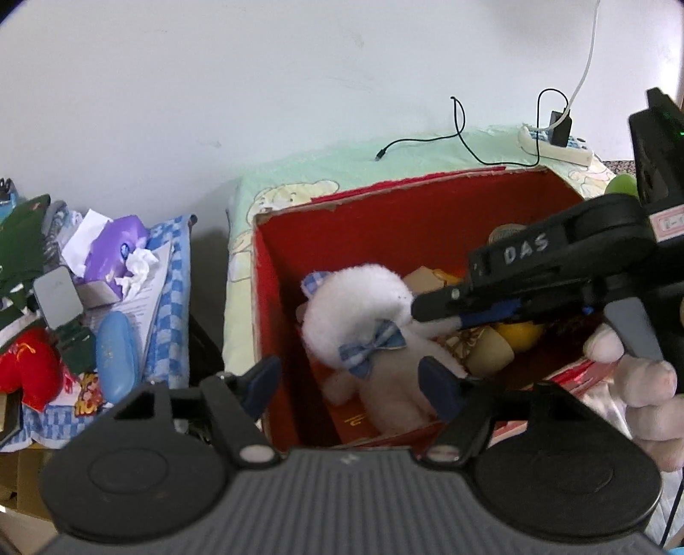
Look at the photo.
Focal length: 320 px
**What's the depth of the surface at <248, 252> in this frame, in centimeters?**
roughly 40.7 centimeters

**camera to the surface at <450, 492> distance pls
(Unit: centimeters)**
roughly 4.7 centimeters

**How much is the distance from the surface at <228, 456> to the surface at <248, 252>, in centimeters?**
roughly 37.2 centimeters

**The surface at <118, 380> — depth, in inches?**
roughly 10.6 inches

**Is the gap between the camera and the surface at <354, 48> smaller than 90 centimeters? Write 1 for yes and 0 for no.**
1

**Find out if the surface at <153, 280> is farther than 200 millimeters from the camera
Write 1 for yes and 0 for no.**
1

